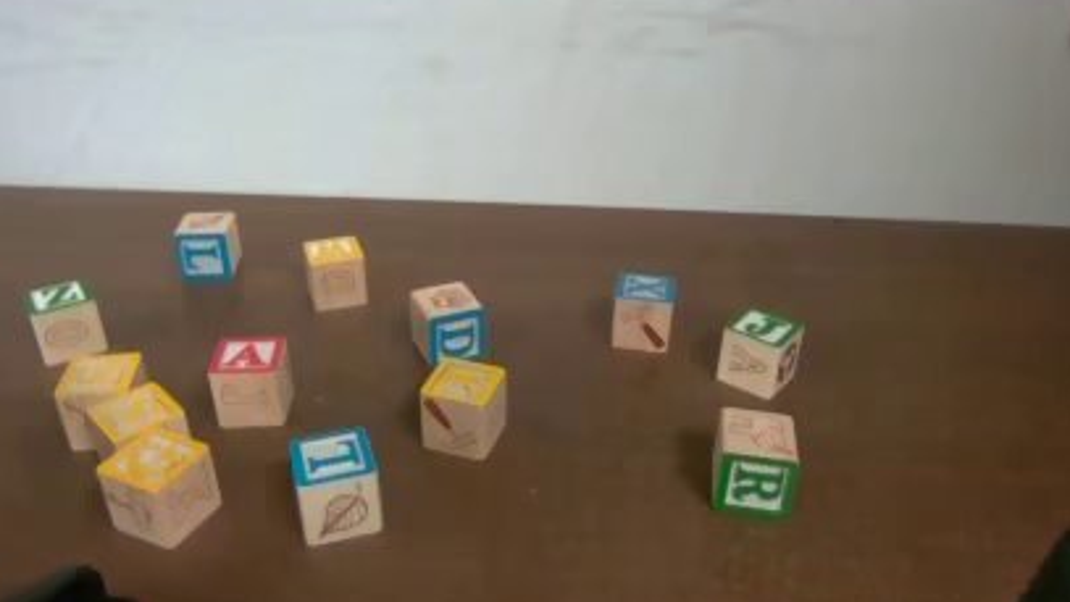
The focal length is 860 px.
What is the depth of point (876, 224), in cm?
61.2
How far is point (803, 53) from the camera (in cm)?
56.1
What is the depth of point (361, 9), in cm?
56.2
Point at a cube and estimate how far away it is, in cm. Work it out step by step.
Position in the image: (337, 482)
Endpoints: (327, 431), (347, 537)
Size in pixels = √((347 - 327)² + (537 - 431)²) = 108 px
Actual size ≈ 4.2 cm
Distance = focal length × actual size / size in pixels = 860 × 4.2 / 108 = 33.4 cm
